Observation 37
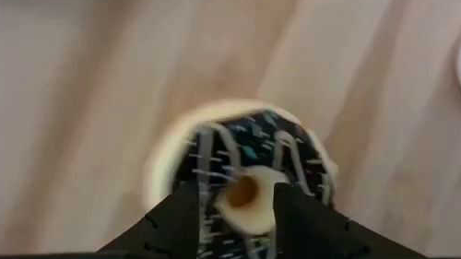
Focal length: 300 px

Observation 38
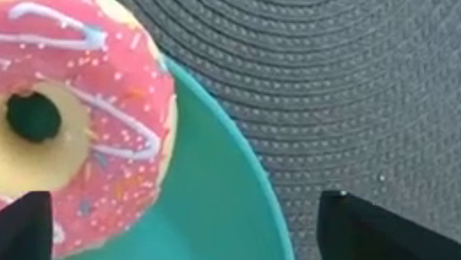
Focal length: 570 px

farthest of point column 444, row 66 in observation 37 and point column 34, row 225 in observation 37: Point column 444, row 66 in observation 37
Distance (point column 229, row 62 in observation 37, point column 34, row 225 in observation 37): 13.0 cm
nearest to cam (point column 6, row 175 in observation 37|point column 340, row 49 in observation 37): Point column 6, row 175 in observation 37
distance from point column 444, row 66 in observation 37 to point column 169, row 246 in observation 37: 21.1 cm
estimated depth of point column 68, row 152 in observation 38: 15.7 cm
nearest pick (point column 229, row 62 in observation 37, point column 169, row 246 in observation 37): Point column 169, row 246 in observation 37
